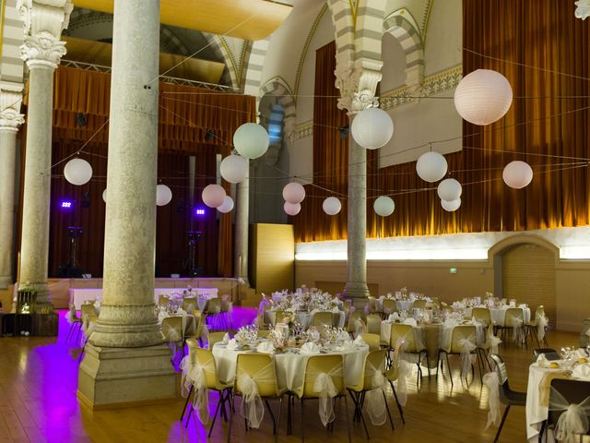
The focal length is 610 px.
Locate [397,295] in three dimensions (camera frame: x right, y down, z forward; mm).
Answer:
(2254, 1628, 13375)

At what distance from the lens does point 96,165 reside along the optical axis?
21109 mm

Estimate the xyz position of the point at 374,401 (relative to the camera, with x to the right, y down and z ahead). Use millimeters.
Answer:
(714, 1614, 5461)

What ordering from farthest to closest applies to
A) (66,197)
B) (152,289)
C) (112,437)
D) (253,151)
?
(66,197)
(253,151)
(152,289)
(112,437)

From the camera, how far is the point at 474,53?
604 inches

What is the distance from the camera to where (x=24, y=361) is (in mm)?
8602

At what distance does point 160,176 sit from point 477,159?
11850 millimetres

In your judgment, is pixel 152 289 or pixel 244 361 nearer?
pixel 244 361

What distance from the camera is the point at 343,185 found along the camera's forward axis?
790 inches

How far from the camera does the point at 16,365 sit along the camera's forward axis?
8.30m

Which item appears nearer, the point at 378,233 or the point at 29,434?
the point at 29,434

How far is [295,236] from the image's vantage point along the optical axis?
22500 mm

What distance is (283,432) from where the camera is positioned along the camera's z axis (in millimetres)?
5324

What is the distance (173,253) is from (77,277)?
4.62 metres

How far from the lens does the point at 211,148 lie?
21266 mm

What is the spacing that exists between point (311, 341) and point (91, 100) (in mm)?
12214

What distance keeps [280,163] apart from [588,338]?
1667 centimetres

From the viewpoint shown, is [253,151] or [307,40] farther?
[307,40]

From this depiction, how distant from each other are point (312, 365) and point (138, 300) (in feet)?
6.64

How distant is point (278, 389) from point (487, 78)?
12.9ft

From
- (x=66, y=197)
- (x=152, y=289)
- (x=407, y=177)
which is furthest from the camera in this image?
(x=66, y=197)

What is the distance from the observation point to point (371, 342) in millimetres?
6684

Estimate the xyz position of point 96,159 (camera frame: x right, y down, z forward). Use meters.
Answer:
(-6.88, -2.15, 21.11)
